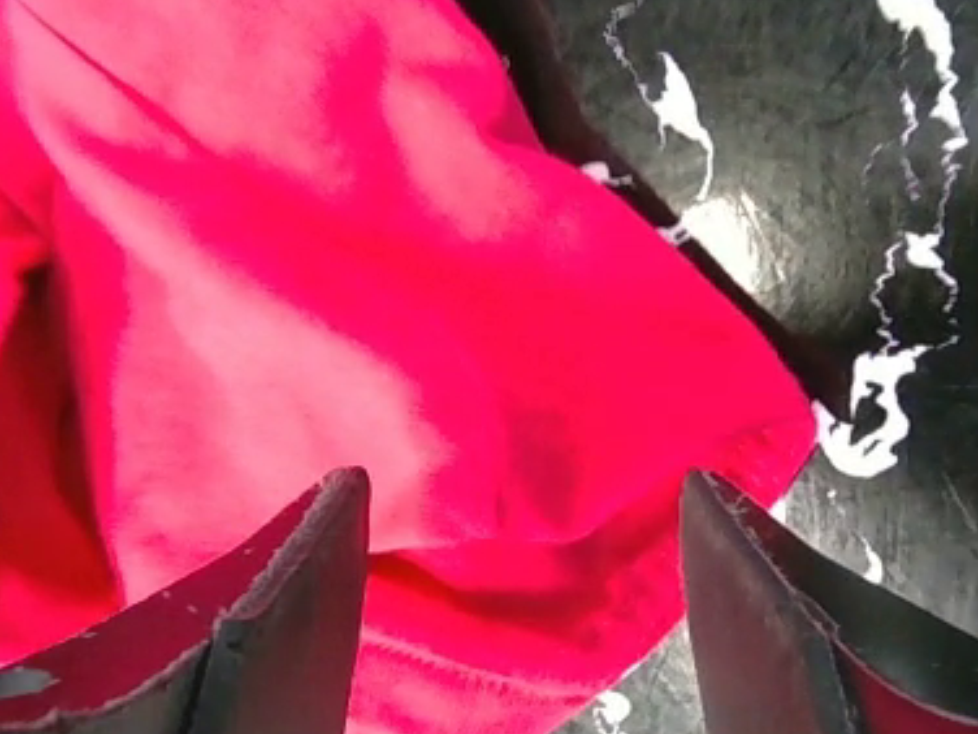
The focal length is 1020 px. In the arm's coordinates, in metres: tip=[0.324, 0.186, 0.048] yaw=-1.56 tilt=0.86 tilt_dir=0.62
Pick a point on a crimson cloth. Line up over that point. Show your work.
Crimson cloth: pixel (126, 206)
Going straight down, the gripper lands at: (562, 474)
Error right in the image ≈ -0.069 m
Error up in the image ≈ 0.041 m
Image right, in the arm's axes = (cos(yaw), sin(yaw)) = (cos(-1.56), sin(-1.56)) = (0.011, -1.000)
Image up, in the arm's axes = (-sin(yaw), cos(yaw)) = (1.000, 0.011)
Move = error right · image right + error up · image up = -0.069 · (0.011, -1.000) + 0.041 · (1.000, 0.011) = (0.040, 0.069) m
Goal = tip + move = (0.324, 0.186) + (0.040, 0.069) = (0.364, 0.255) m
Length of the move = √(0.040² + 0.069²) = 0.080 m
Already lined up (within 0.02 m)? 0.080 ≥ 0.02, so no
